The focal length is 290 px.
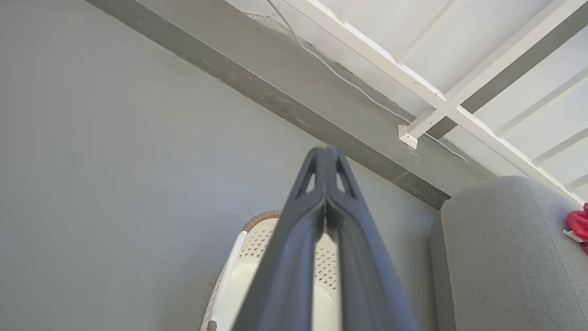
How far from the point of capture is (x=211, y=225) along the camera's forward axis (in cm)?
54.5

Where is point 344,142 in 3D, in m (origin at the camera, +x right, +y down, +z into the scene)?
(0.144, -0.065, 0.806)

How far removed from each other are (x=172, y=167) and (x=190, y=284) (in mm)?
217

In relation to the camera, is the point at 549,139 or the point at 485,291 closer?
the point at 485,291

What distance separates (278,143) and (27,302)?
1.707 feet

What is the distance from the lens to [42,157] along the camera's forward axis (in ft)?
1.542

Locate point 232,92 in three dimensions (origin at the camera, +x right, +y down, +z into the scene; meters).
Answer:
(-0.161, -0.194, 0.753)

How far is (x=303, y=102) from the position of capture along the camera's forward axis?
0.760 meters

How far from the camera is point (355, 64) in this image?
101.4 centimetres

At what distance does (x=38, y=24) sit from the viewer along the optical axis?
0.581 metres

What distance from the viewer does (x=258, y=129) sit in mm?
728

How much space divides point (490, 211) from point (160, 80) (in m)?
0.796

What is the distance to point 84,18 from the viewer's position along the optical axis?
0.648m

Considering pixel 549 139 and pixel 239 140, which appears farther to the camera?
pixel 549 139

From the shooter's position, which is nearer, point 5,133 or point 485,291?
point 5,133

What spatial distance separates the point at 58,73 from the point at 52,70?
0.010 m

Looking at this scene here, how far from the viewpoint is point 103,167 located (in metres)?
0.509

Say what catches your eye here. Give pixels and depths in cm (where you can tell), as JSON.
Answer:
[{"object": "seat", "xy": [504, 267], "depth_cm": 52.0}, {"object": "basket", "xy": [232, 285]}]
